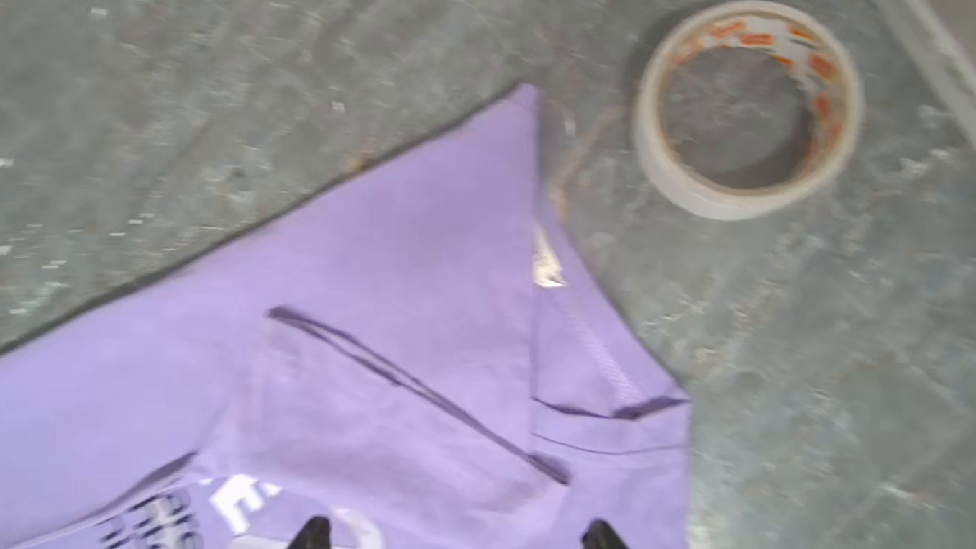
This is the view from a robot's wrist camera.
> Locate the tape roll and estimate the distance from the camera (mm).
(676,183), 221 millimeters
